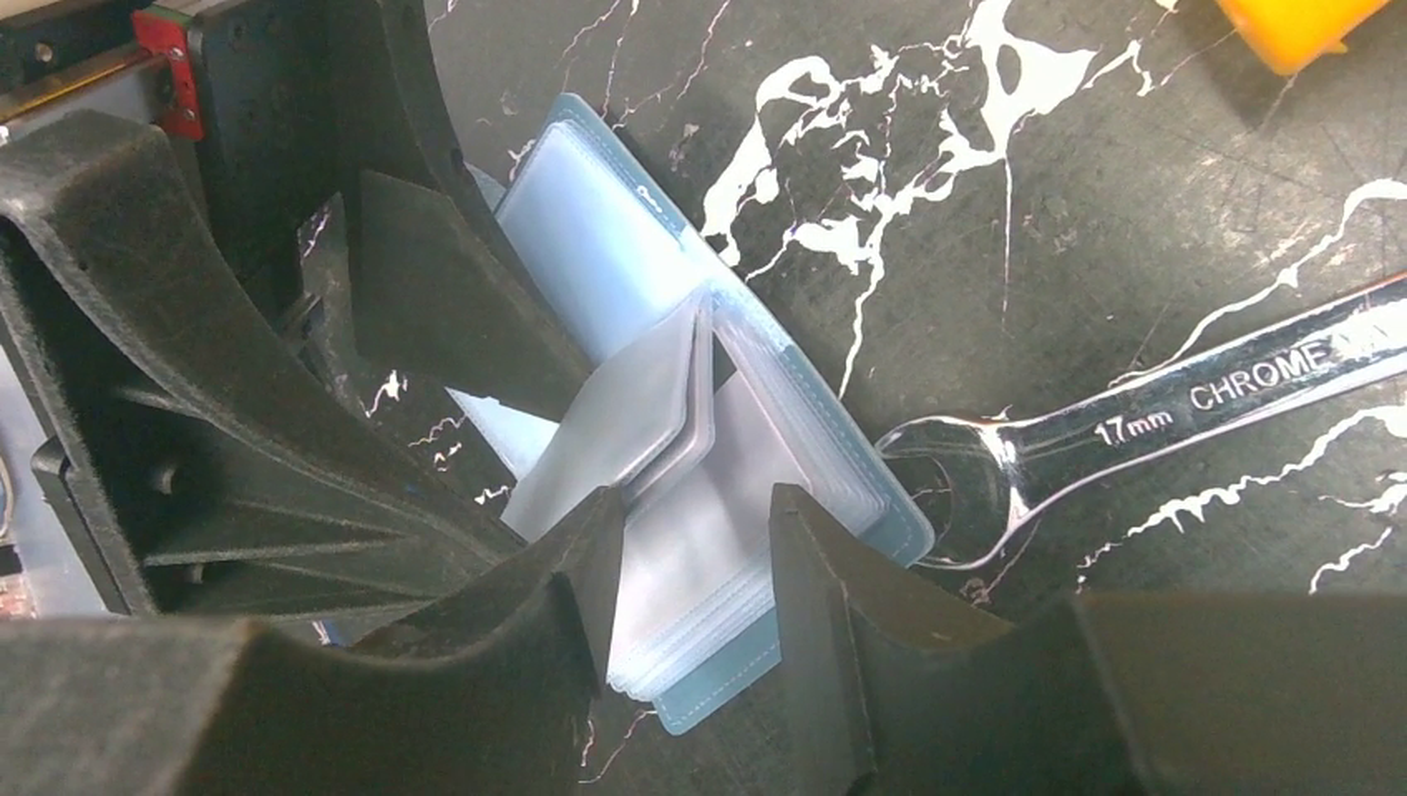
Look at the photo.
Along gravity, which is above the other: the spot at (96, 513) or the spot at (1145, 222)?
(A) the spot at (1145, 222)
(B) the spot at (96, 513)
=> (B) the spot at (96, 513)
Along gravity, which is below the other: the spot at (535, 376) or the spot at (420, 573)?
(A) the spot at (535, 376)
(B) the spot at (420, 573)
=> (A) the spot at (535, 376)
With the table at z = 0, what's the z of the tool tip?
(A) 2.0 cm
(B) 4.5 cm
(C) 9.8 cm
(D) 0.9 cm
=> (B) 4.5 cm
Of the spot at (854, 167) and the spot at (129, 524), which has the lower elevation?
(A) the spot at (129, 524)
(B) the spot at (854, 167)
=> (B) the spot at (854, 167)
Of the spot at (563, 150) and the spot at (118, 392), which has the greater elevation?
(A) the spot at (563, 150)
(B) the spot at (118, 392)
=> (B) the spot at (118, 392)
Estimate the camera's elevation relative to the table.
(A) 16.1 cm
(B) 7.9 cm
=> (A) 16.1 cm
